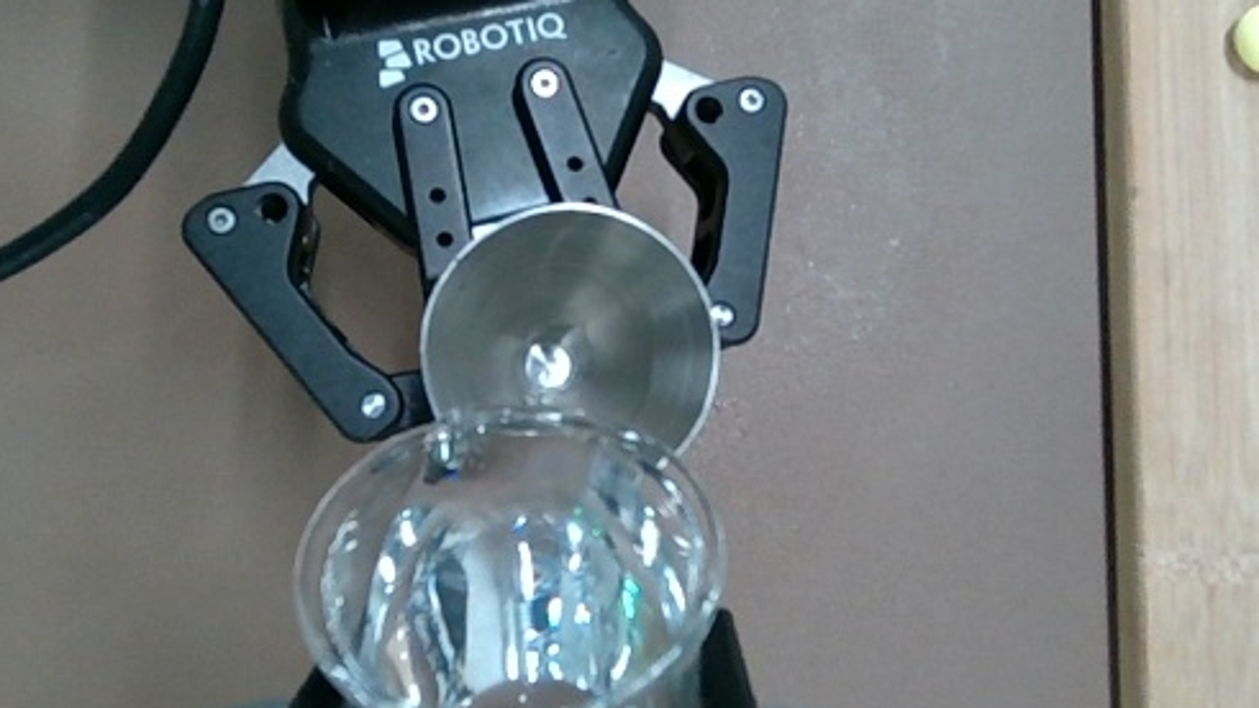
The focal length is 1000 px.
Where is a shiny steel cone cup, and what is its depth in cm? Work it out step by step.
Location: (567, 309)
Edge pixels: (431, 296), (715, 340)
Size in pixels = sqrt((715 - 431)^2 + (340 - 296)^2) = 287 px
Physical size ≈ 5.0 cm
Distance from the camera = focal length * physical size / size in pixels = 1000 * 5.0 / 287 = 17.4 cm
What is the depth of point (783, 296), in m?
0.312
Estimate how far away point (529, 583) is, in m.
0.129
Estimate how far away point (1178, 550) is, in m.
0.287
